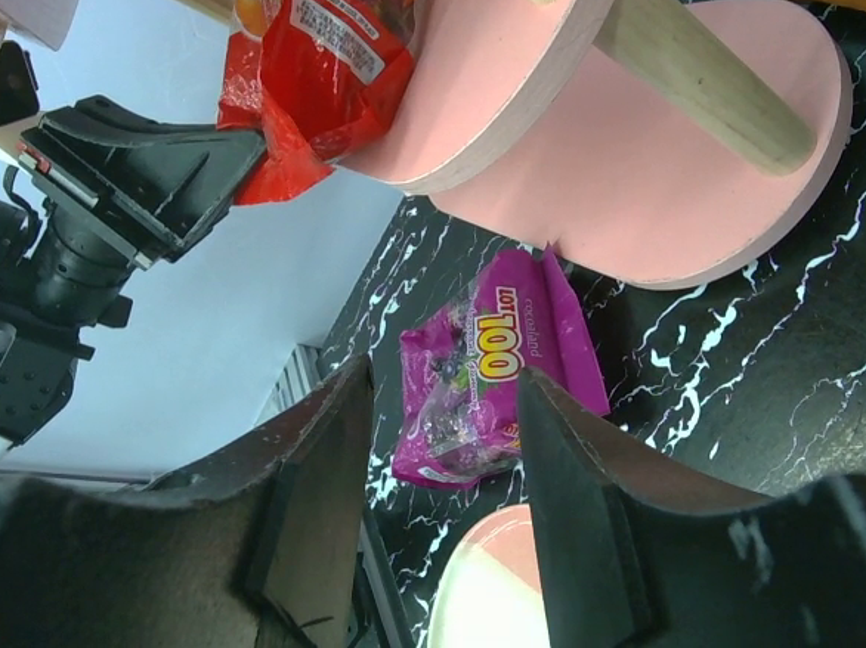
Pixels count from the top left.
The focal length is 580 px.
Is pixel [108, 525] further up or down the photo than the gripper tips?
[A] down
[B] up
A
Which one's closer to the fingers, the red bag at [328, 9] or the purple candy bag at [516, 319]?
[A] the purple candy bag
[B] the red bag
B
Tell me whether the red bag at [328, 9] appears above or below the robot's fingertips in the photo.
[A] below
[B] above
B
